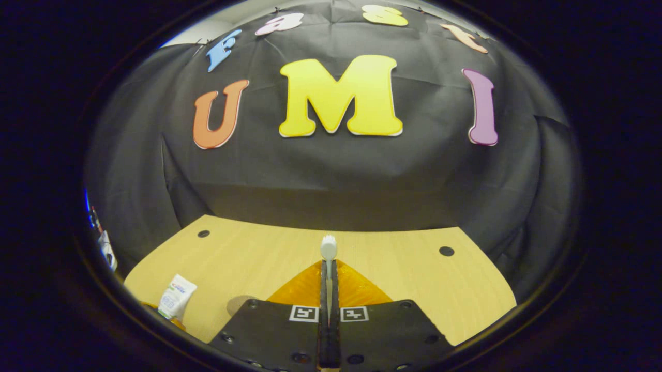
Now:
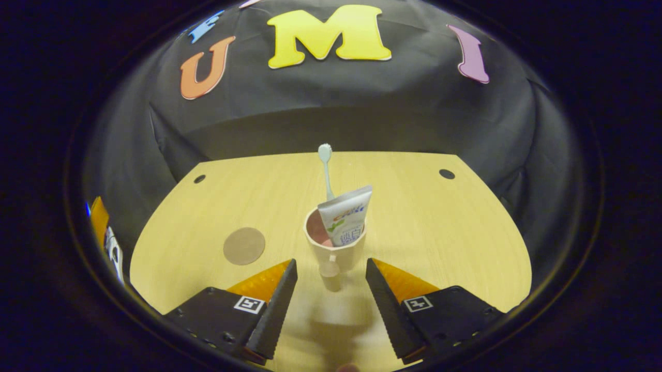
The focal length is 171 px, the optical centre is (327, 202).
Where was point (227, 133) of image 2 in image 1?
[234, 197]
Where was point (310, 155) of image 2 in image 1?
[313, 234]
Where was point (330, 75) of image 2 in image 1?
[340, 153]
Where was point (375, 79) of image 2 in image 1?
[384, 158]
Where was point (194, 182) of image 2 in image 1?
[198, 235]
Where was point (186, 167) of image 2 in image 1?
[191, 215]
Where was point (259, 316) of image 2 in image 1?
on the gripper
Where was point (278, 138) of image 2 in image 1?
[284, 212]
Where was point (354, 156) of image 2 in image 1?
[357, 238]
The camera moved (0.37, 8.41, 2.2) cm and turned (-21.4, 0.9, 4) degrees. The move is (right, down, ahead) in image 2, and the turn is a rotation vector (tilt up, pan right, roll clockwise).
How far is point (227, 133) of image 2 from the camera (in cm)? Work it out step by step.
Match in image 1: (234, 197)
Lens distortion: too large to triangulate
Depth by eye ≈ 49.9 cm
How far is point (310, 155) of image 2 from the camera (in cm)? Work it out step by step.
Match in image 1: (313, 234)
Lens distortion: too large to triangulate
Depth by eye ≈ 52.7 cm
